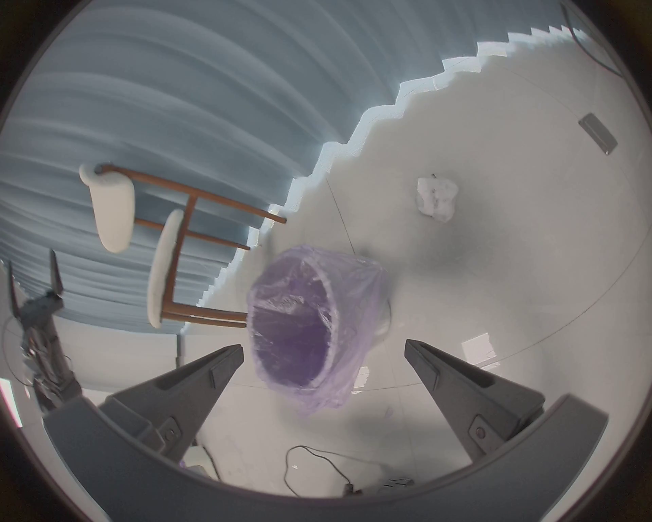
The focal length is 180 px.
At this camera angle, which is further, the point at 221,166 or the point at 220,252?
the point at 220,252

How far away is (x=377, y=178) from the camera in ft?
1.59

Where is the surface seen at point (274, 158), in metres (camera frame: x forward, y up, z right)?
(0.571, 0.370, -0.184)

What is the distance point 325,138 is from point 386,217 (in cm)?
41.0

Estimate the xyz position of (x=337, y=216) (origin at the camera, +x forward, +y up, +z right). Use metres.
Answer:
(0.565, 0.146, 0.038)

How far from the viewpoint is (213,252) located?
0.92m

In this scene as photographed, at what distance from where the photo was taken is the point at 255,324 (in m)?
0.33

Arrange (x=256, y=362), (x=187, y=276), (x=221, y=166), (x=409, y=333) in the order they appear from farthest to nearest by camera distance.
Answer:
1. (x=187, y=276)
2. (x=221, y=166)
3. (x=409, y=333)
4. (x=256, y=362)

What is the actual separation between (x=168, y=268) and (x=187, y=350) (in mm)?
2743

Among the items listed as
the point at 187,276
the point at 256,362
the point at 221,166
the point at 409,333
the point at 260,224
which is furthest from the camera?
the point at 187,276

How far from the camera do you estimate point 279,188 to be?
0.70 meters

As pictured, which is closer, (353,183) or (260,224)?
(353,183)

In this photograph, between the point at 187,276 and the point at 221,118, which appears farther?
the point at 187,276

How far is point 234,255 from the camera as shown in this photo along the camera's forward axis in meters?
1.02

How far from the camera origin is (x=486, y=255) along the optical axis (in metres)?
0.27

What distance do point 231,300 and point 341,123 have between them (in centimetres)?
109.4

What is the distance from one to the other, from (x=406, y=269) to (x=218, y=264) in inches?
41.65

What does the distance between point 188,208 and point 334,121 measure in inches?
22.18

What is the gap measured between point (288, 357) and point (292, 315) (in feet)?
0.28

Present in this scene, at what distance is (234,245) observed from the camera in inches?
35.02

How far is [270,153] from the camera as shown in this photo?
0.54 m

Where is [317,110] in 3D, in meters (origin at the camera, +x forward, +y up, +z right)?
(0.428, 0.452, -0.026)

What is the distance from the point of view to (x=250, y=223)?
2.700 ft
